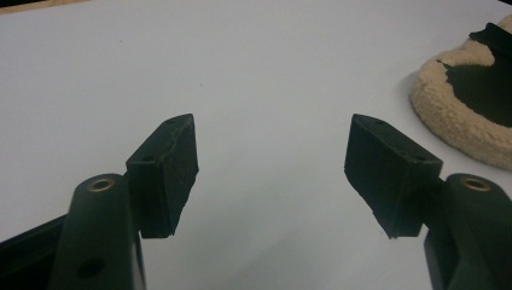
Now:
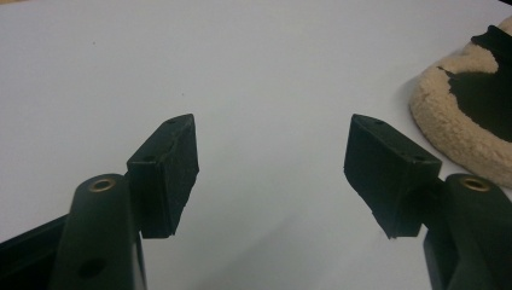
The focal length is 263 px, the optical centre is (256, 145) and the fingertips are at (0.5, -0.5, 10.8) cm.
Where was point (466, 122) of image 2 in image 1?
[461, 108]
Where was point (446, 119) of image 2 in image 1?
[442, 105]
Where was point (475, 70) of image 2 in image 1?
[472, 63]
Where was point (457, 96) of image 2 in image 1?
[453, 85]
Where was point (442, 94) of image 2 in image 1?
[439, 84]
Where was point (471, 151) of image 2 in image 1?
[465, 134]
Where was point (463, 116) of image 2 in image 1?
[458, 102]
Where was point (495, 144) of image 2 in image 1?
[487, 126]
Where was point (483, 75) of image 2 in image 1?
[480, 67]
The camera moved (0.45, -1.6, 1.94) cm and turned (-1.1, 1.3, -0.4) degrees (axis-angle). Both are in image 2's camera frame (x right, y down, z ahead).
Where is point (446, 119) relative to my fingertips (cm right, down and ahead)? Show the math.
Same point in image 1: (442, 105)
Lens distortion: small
With the camera's turn undone = (442, 105) rotated by (1.1, -1.3, 0.4) degrees = (434, 102)
Disparity in y = 102 - 119 = -17 px
Pixels from centre = 102 - 145 = -43 px
Depth = (focal length * move down - pixels from centre * move ahead) / disparity = (263 * (-1.6) - (-43) * 1.94) / (-17) = (-420.8 - (-83.42)) / (-17) = -337.38 / (-17) = 19.8 cm
Right of the camera = (x - centre x) * depth / focal length = (446 - 256) * 19.8 / 263 = 14.3 cm
Down from the camera = (y - centre y) * depth / focal length = (119 - 145) * 19.8 / 263 = -2.0 cm
From the fingertips = (right, down, depth) - fingertips = (14.3, -2.0, 19.8) - (0.5, -0.5, 10.8) = (13.8, -1.5, 9.0) cm
Would the fingertips close on that exact spot? no
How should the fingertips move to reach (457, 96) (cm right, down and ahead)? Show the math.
Same point in image 1: (453, 85)
Lens distortion: small
With the camera's turn undone = (453, 85) rotated by (1.1, -1.3, 0.4) degrees = (445, 82)
Disparity in y = 82 - 96 = -14 px
Pixels from centre = 82 - 145 = -63 px
Depth = (focal length * move down - pixels from centre * move ahead) / disparity = (263 * (-1.6) - (-63) * 1.94) / (-14) = (-420.8 - (-122.22)) / (-14) = -298.58 / (-14) = 21.3 cm
Right of the camera = (x - centre x) * depth / focal length = (457 - 256) * 21.3 / 263 = 16.3 cm
Down from the camera = (y - centre y) * depth / focal length = (96 - 145) * 21.3 / 263 = -4.0 cm
From the fingertips = (right, down, depth) - fingertips = (16.3, -4.0, 21.3) - (0.5, -0.5, 10.8) = (15.8, -3.5, 10.5) cm
Would the fingertips close on that exact spot? no
